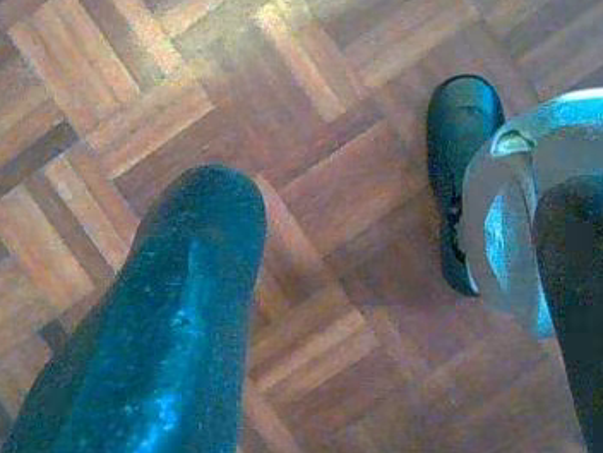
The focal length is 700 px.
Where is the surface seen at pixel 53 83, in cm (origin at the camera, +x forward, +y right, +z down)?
(66.6, -23.7, -13.8)

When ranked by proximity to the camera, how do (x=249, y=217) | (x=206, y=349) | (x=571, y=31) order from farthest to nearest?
1. (x=571, y=31)
2. (x=249, y=217)
3. (x=206, y=349)

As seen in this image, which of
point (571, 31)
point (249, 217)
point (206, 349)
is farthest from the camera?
point (571, 31)

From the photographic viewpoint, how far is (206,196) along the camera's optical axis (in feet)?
0.294

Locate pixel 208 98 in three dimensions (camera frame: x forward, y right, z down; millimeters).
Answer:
(651, -89, -121)

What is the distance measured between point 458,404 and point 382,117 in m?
0.285

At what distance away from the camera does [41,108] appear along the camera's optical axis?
0.672 meters

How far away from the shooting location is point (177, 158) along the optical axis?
26.16 inches

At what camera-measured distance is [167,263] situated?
72 millimetres

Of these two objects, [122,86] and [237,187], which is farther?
[122,86]

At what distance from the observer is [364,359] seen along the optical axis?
26.59 inches

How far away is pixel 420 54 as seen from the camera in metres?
0.620

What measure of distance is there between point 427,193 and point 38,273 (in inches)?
15.23

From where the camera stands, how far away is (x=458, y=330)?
26.04 inches

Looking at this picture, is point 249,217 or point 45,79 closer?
point 249,217

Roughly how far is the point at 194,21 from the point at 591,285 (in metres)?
0.607

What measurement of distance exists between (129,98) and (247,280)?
0.609 metres

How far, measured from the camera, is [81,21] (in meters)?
0.653

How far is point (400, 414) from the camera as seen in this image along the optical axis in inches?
26.76

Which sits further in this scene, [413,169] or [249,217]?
[413,169]

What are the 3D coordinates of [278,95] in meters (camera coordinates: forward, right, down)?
(0.642, -0.022, -0.123)

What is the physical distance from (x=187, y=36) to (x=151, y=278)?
2.000 feet

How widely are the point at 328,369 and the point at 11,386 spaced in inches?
12.50
